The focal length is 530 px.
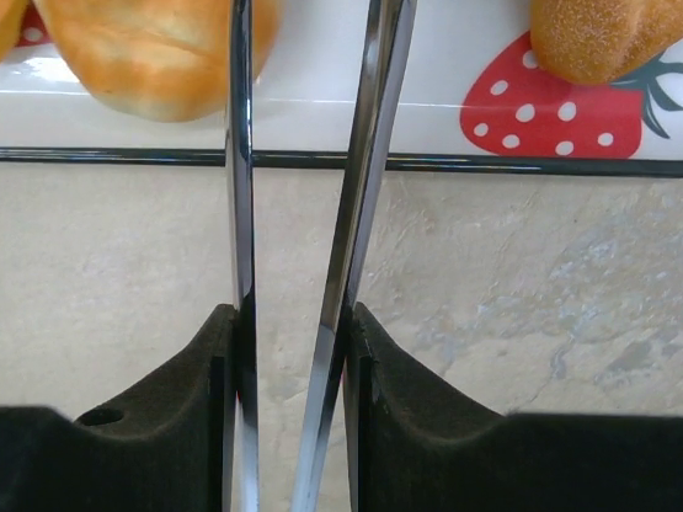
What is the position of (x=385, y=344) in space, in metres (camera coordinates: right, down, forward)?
(0.009, 0.018, 0.112)

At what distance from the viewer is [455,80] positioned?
0.20 m

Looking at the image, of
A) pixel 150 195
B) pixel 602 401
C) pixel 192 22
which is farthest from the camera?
pixel 602 401

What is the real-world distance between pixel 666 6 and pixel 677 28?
10mm

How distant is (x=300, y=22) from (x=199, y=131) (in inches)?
2.09

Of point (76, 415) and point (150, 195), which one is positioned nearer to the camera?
point (150, 195)

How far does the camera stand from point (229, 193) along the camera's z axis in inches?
8.18

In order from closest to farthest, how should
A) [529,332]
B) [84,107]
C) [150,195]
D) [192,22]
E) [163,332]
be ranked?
[192,22] → [84,107] → [150,195] → [163,332] → [529,332]

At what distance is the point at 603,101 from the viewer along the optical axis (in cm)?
21.1

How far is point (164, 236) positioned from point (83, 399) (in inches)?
3.68

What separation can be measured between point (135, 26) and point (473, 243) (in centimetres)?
15.6

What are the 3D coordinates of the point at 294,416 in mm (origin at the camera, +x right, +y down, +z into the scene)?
(-23, 78, 258)

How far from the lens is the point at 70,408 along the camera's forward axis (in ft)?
0.79

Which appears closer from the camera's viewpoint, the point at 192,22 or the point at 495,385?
the point at 192,22

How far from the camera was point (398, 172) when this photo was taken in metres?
0.22

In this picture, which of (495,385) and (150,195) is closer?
(150,195)

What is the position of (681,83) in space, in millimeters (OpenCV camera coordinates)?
(130, -66, 212)

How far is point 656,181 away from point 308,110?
0.15 meters

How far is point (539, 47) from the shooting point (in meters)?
0.19

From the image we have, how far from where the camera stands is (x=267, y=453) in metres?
0.26

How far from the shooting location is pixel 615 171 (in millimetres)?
210

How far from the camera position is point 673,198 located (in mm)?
235

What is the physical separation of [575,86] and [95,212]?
19.4 centimetres
